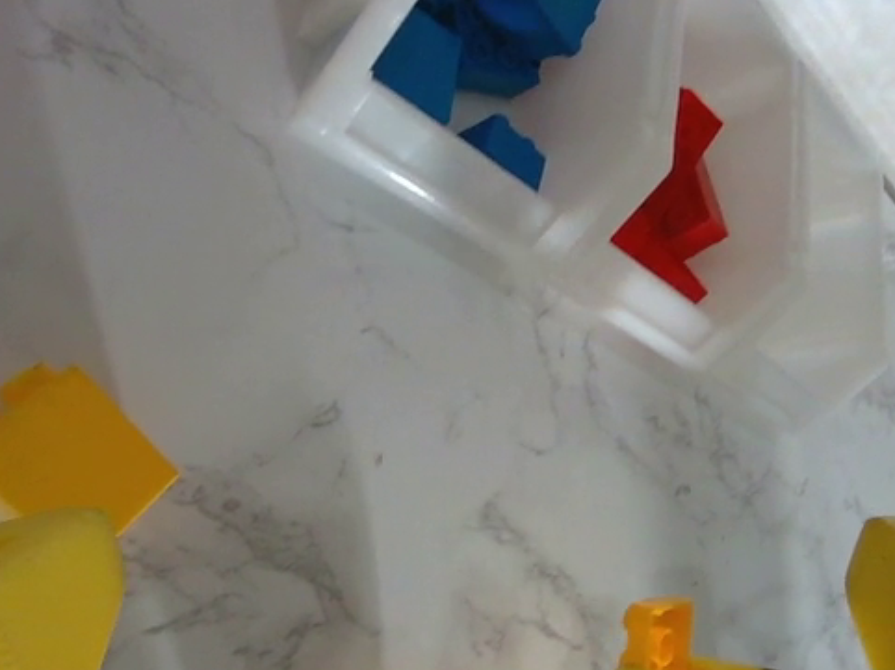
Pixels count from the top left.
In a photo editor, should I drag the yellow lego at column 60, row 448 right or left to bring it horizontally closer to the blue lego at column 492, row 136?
Right.
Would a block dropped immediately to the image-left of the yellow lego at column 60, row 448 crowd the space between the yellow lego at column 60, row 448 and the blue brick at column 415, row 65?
No.
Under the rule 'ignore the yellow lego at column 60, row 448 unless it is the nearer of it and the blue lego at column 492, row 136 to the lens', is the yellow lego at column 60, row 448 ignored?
No.
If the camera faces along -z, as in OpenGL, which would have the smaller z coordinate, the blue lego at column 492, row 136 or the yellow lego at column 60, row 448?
The blue lego.
